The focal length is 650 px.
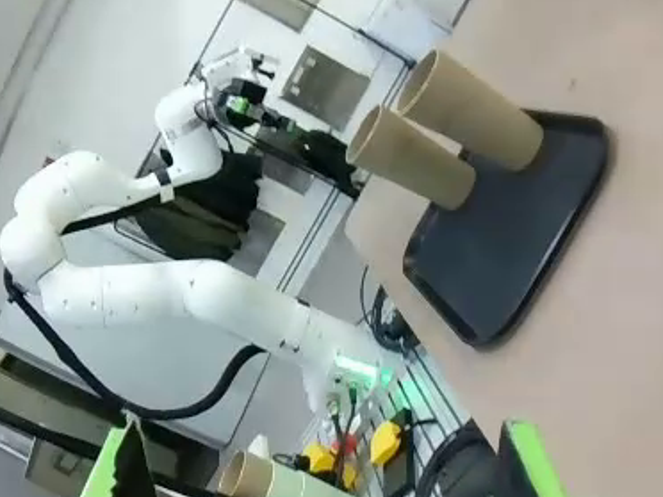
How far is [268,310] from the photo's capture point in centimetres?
109.1

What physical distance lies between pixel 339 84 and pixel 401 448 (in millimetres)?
3812

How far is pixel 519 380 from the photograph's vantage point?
1.799ft

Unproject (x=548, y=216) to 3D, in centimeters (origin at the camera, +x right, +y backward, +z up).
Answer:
(21.9, -62.8, 3.3)

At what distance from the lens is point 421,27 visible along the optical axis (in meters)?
4.250

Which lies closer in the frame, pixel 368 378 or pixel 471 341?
pixel 471 341

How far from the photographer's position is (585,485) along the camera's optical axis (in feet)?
1.355

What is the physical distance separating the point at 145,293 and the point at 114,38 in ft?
12.281

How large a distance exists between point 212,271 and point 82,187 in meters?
0.301

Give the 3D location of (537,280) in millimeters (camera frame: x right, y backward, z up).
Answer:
(193, -583, -30)

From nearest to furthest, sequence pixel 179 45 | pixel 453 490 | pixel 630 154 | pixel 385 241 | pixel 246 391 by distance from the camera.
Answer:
pixel 630 154
pixel 453 490
pixel 385 241
pixel 179 45
pixel 246 391

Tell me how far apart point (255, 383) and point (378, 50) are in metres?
2.601

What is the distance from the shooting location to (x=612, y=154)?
57.5cm

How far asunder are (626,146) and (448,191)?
29.3 centimetres

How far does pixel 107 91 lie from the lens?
169.91 inches

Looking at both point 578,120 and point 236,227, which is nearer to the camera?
point 578,120

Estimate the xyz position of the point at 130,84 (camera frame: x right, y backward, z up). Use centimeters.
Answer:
(-141.2, -431.9, 116.8)

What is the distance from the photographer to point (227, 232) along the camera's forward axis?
4307 millimetres

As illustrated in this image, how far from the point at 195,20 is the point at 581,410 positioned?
4314 mm

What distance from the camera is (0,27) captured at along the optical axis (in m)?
3.373

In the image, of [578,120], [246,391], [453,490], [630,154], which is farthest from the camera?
[246,391]

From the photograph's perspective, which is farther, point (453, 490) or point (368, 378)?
point (368, 378)

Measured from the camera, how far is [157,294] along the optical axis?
40.89 inches
